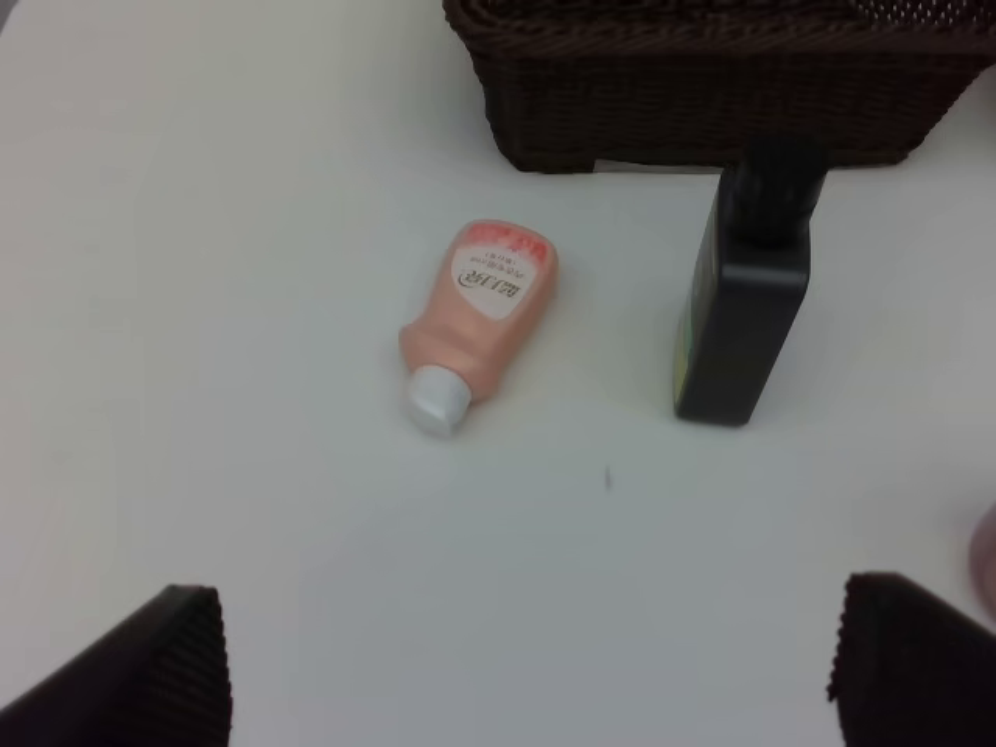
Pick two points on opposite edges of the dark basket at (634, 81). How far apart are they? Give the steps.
True size ≈ 24.4 cm
Edges: (483, 86), (965, 86)
Apparent size = 965 − 483 = 482 px
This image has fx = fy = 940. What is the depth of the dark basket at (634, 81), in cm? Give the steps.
Depth = focal length × true size / apparent size = 940 × 24.4 / 482 = 47.6 cm
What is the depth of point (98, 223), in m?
0.493
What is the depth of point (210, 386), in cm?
43.7
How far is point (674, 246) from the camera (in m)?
0.499
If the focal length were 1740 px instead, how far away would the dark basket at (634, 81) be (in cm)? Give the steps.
Depth = focal length × true size / apparent size = 1740 × 24.4 / 482 = 88.1 cm
